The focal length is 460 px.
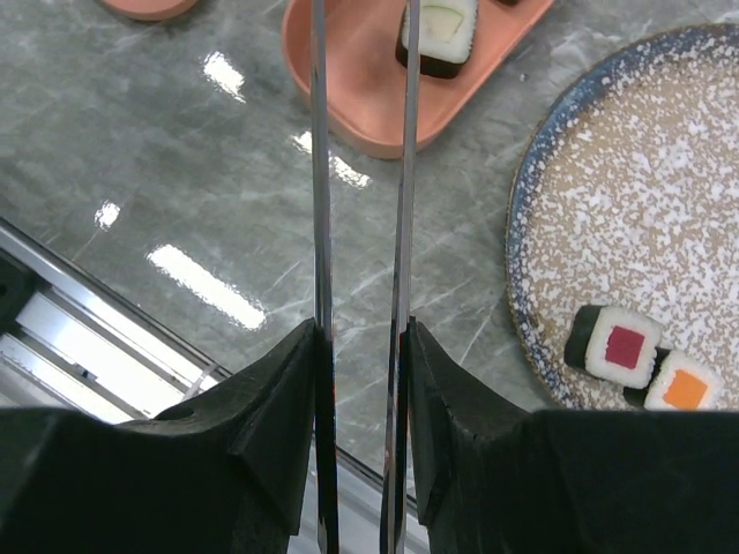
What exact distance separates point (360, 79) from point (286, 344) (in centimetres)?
20.7

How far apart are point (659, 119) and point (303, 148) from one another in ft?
0.73

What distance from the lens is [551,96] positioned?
0.933ft

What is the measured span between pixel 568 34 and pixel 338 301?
223mm

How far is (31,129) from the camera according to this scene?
0.26 metres

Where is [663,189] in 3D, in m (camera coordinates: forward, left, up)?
(0.282, -0.178, 0.053)

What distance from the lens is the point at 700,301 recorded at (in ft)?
0.94

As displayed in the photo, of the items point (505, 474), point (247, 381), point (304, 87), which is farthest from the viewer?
point (304, 87)

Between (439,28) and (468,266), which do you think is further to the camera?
(468,266)

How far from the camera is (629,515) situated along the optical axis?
0.03 meters

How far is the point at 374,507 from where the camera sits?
0.28 metres

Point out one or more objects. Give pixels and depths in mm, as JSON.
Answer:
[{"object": "orange-centred roll", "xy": [684, 387], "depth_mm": 261}, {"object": "red-centred roll", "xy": [618, 344], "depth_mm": 254}]

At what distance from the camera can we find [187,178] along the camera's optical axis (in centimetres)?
27.0

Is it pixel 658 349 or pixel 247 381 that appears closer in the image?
pixel 247 381

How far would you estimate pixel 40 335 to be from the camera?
26.6 cm

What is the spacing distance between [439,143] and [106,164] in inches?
7.87

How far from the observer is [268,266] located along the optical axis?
10.81 inches

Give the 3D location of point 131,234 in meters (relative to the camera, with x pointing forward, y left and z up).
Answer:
(0.269, 0.147, 0.024)
